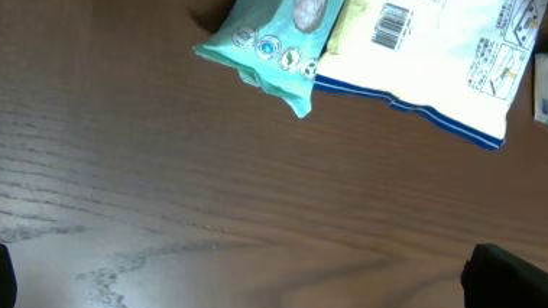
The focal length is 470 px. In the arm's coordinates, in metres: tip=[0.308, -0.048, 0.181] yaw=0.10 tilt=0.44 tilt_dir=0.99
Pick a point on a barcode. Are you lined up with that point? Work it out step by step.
Barcode: pixel (394, 19)
Going straight down, the gripper lands at: (140, 125)
Offset right in the image: about 0.139 m
Offset up in the image: about 0.063 m
Image right, in the arm's axes = (cos(yaw), sin(yaw)) = (cos(0.10), sin(0.10)) = (0.995, 0.100)
Image up, in the arm's axes = (-sin(yaw), cos(yaw)) = (-0.100, 0.995)
Move = offset right * image right + offset up * image up = 0.139 * (0.995, 0.100) + 0.063 * (-0.100, 0.995) = (0.132, 0.077) m
Goal = tip + move = (0.308, -0.048) + (0.132, 0.077) = (0.440, 0.029) m
Length of the move = sqrt(0.132^2 + 0.077^2) = 0.153 m
Lined up (within 0.02 m)? 0.153 >= 0.02, so no
